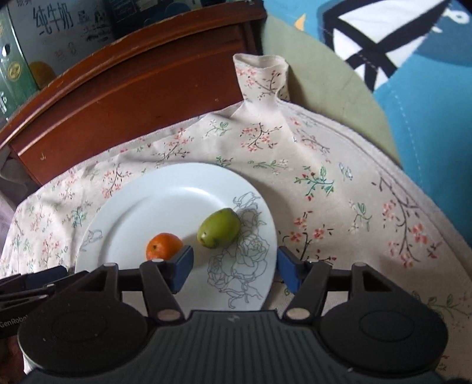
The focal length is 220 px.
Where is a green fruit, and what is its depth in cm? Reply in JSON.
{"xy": [220, 228], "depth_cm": 16.6}
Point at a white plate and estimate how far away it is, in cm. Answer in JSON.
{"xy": [171, 199], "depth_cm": 22.0}
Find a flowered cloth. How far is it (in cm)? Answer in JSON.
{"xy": [343, 206], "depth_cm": 17.3}
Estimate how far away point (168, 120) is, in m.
0.30
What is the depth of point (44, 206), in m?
0.29
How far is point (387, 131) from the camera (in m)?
0.09
